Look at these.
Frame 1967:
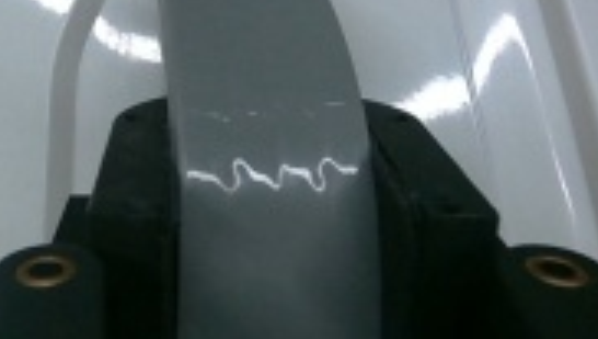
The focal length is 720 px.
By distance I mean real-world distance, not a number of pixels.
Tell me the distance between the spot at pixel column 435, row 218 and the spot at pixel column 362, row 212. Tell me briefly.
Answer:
Just about 10 millimetres.
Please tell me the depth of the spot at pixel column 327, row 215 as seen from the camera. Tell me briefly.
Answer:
Its depth is about 77 millimetres.
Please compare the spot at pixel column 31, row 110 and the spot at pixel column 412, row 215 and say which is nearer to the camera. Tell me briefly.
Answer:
The spot at pixel column 412, row 215 is closer.
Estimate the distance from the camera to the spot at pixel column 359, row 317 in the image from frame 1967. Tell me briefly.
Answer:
Close to 77 millimetres.
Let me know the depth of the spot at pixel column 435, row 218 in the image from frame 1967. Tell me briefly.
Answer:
That's 72 millimetres.
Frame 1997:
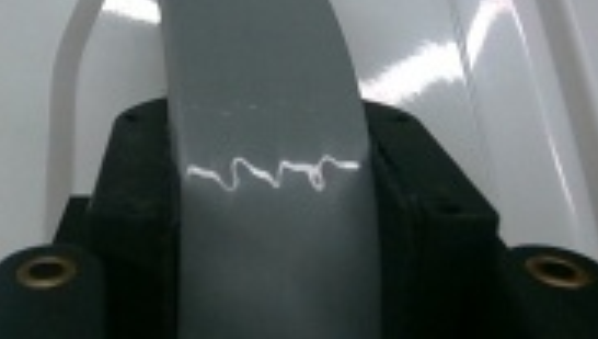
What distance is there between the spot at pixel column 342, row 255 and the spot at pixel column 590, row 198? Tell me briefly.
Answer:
Somewhere around 57 millimetres.
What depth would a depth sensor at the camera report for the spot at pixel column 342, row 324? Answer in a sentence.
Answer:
The spot at pixel column 342, row 324 sits about 76 millimetres away.
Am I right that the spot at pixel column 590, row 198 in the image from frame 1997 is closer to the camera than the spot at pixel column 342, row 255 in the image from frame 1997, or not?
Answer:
No
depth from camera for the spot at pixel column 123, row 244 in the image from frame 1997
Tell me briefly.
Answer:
71 millimetres from the camera.
